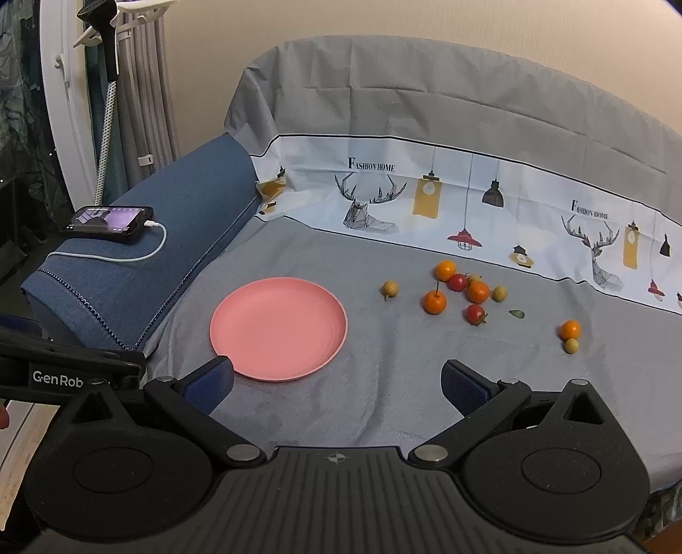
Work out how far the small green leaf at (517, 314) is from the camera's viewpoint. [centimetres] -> 50.5
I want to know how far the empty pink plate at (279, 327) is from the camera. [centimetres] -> 47.1
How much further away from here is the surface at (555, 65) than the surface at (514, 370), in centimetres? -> 14.6
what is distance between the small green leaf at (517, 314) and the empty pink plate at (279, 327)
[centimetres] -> 40.9
